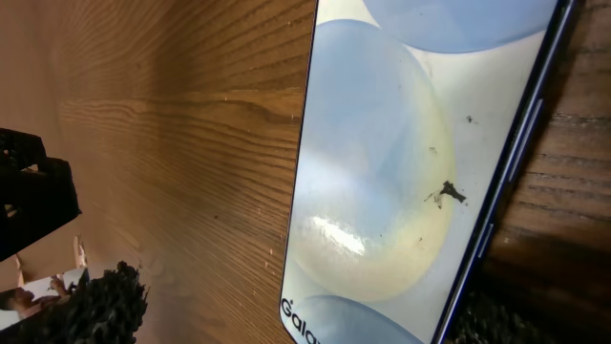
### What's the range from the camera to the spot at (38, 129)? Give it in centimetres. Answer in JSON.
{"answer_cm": 68.2}

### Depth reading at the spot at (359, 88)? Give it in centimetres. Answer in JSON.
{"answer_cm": 10.2}

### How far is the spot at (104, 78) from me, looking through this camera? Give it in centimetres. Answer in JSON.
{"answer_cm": 34.6}

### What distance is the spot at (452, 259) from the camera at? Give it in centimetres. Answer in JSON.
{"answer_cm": 8.8}

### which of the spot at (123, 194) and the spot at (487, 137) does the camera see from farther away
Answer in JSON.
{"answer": "spot at (123, 194)"}

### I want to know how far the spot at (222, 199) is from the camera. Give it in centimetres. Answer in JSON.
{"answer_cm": 19.7}

